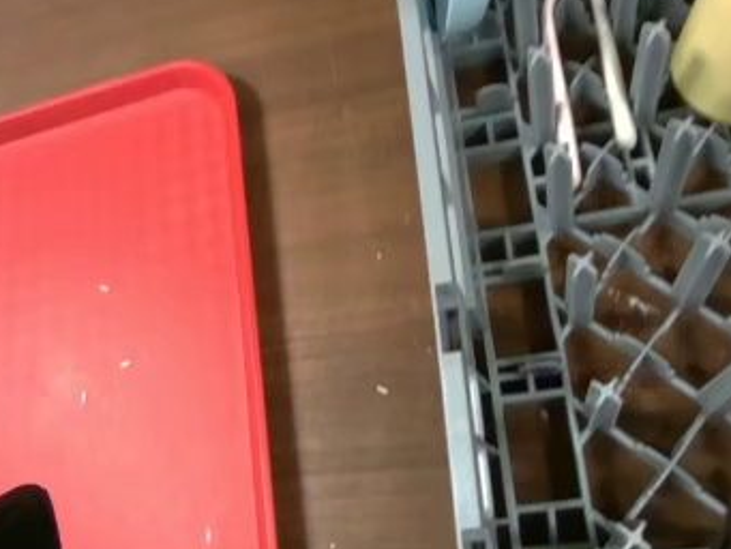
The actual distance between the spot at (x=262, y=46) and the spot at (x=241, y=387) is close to 9.3 in.
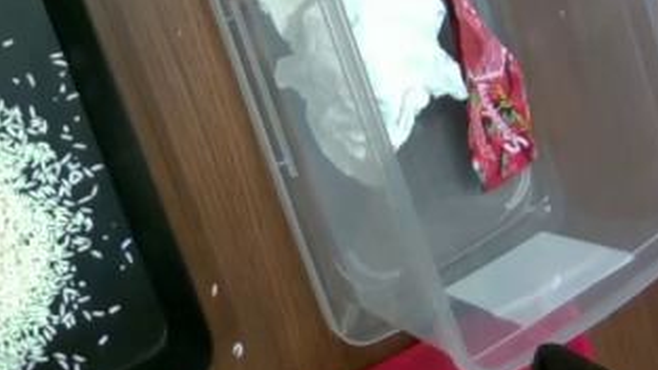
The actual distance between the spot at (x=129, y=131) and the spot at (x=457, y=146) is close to 8.5 in.
